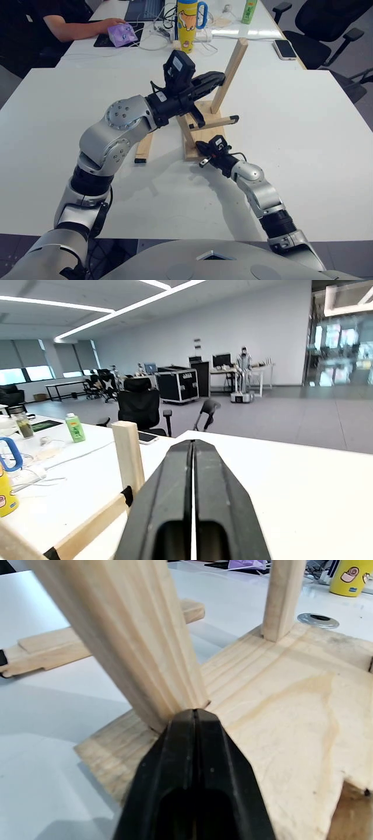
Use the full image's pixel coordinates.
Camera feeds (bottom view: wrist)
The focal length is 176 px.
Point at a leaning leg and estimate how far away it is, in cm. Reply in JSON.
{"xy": [128, 636], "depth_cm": 6.8}
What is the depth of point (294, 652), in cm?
16.7
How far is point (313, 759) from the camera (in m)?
0.089
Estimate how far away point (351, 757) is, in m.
0.089
